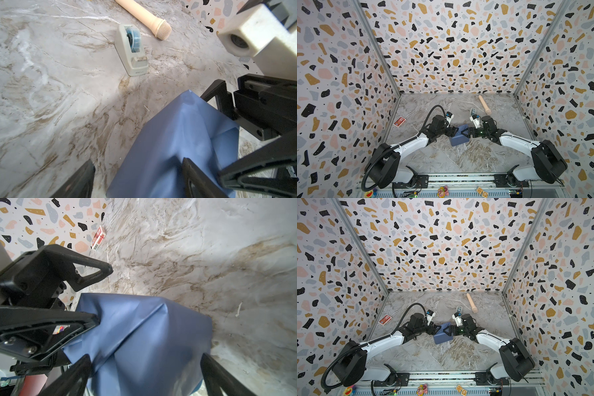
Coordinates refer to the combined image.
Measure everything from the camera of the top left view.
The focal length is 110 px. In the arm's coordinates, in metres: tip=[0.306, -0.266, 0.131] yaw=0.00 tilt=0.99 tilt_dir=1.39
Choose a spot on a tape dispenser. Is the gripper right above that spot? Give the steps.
Tape dispenser: pixel (131, 52)
Going straight down, the gripper lands at: (118, 168)
Error right in the image ≈ 0.008 m
Error up in the image ≈ 0.223 m
Image right, in the arm's axes = (cos(yaw), sin(yaw)) = (cos(0.00), sin(0.00)) = (1.000, 0.000)
Image up, in the arm's axes = (-sin(yaw), cos(yaw)) = (0.000, 1.000)
Move = error right * image right + error up * image up = 0.008 * (1.000, 0.000) + 0.223 * (0.000, 1.000) = (0.008, 0.223) m
New position = tip + move = (0.306, -0.266) + (0.008, 0.223) = (0.314, -0.043) m
Length of the move = sqrt(0.008^2 + 0.223^2) = 0.223 m
Lined up (within 0.02 m)? 0.223 >= 0.02, so no
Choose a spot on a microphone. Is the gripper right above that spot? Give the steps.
Microphone: pixel (144, 15)
Going straight down, the gripper lands at: (118, 168)
Error right in the image ≈ 0.043 m
Error up in the image ≈ 0.392 m
Image right, in the arm's axes = (cos(yaw), sin(yaw)) = (cos(0.00), sin(0.00)) = (1.000, 0.000)
Image up, in the arm's axes = (-sin(yaw), cos(yaw)) = (0.000, 1.000)
Move = error right * image right + error up * image up = 0.043 * (1.000, 0.000) + 0.392 * (0.000, 1.000) = (0.043, 0.392) m
New position = tip + move = (0.306, -0.266) + (0.043, 0.392) = (0.349, 0.126) m
Length of the move = sqrt(0.043^2 + 0.392^2) = 0.394 m
Lined up (within 0.02 m)? 0.394 >= 0.02, so no
